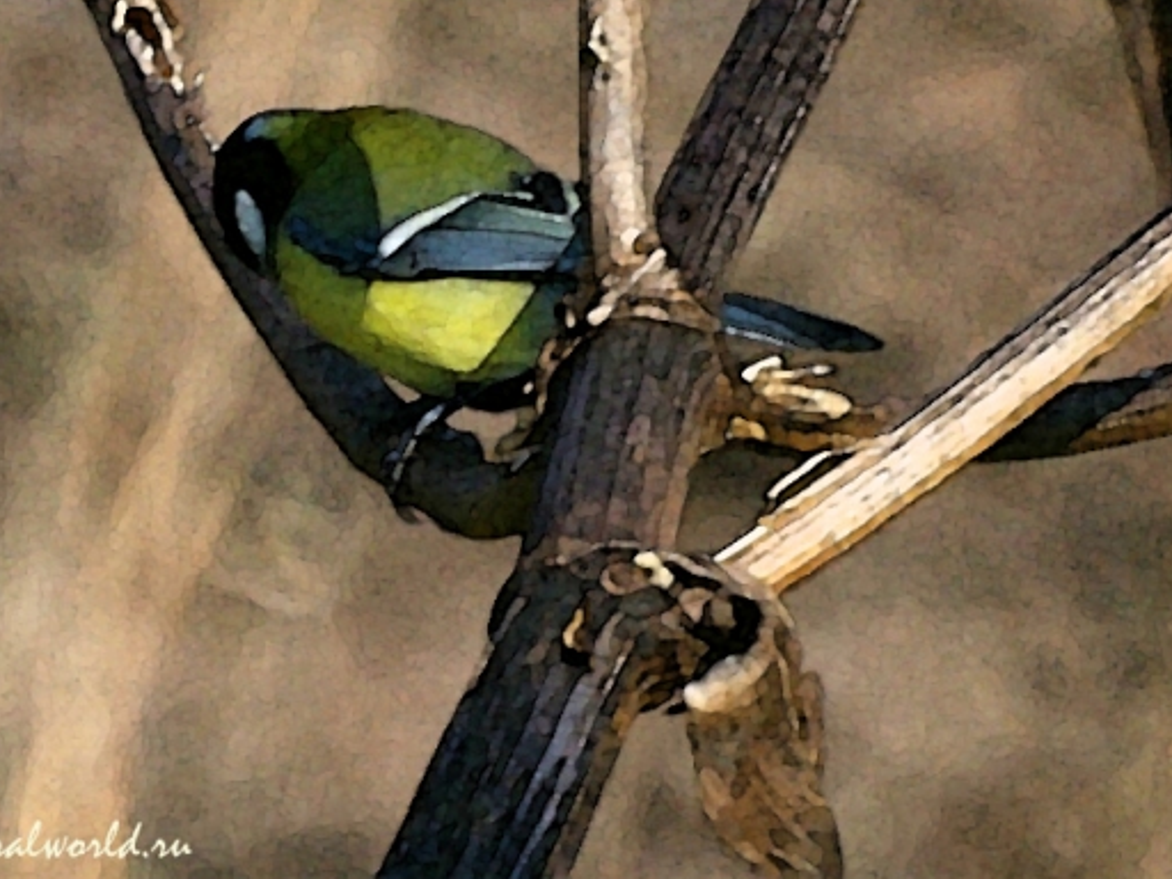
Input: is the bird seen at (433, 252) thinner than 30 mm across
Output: No
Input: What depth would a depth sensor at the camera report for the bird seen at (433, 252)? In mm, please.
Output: 439 mm
